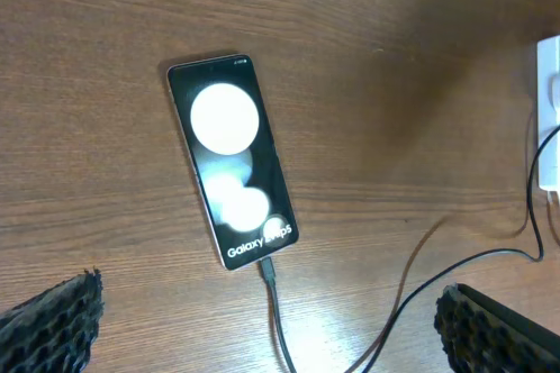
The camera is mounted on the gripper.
Jaw opening for the phone at (213, 84)?
Options: 0.116m | 0.070m
Answer:
0.070m
How far does the phone at (213, 84) extend at its longest?
Options: 0.292m | 0.164m
Answer:
0.164m
What's the z-distance of the phone at (213, 84) from the camera?
Options: 0.286m | 0.064m | 0.136m
Answer:
0.286m
